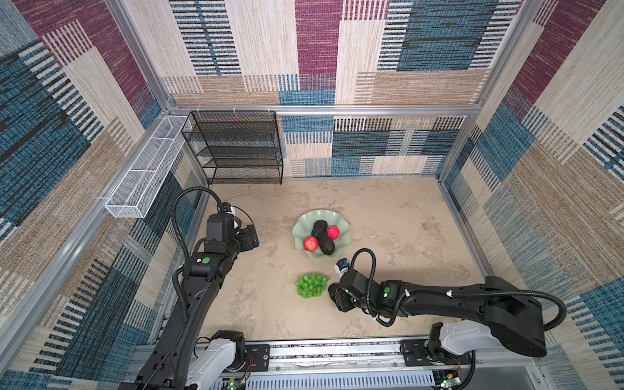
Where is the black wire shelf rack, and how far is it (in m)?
(243, 146), 1.123 m
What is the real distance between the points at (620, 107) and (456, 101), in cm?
49.5
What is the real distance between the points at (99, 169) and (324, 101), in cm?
75.1
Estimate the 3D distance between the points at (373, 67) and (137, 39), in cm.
76.1
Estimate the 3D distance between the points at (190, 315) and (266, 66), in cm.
78.4
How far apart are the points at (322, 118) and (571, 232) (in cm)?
85.5
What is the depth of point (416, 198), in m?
1.148
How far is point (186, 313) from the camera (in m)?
0.447
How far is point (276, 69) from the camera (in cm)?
85.6
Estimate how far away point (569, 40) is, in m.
0.632
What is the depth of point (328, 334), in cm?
79.4
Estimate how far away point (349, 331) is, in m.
0.800
